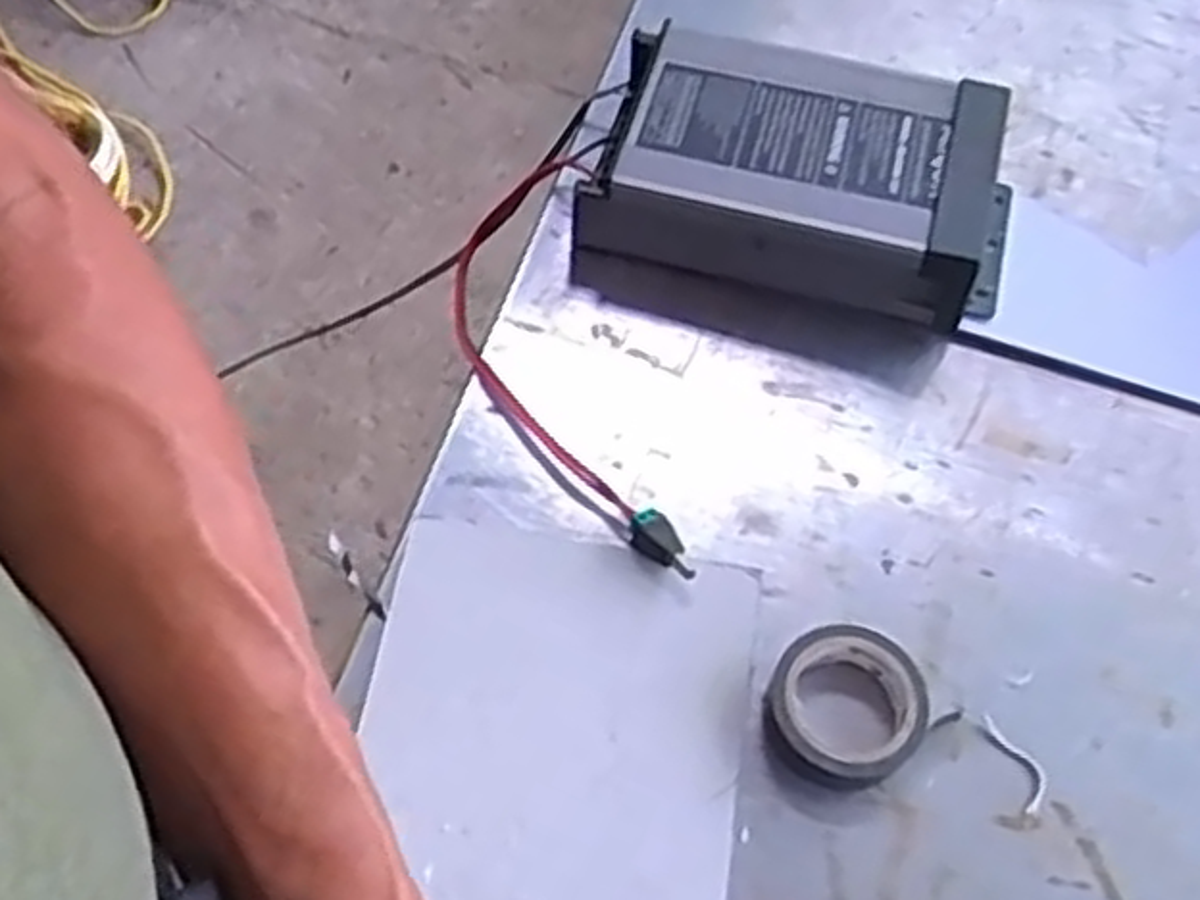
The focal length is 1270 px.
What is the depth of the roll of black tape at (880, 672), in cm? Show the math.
Edge pixels: (763, 705), (929, 705)
Real size ~ 6.2 cm
Size in pixels = 929 - 763 = 166 px
Distance = focal length * real size / size in pixels = 1270 * 6.2 / 166 = 47.4 cm
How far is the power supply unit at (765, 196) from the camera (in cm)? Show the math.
Edge pixels: (614, 128), (1007, 218)
Real size ~ 18.5 cm
Size in pixels = sqrt((1007 - 614)**2 + (218 - 128)**2) = 403 px
Distance = focal length * real size / size in pixels = 1270 * 18.5 / 403 = 58.3 cm
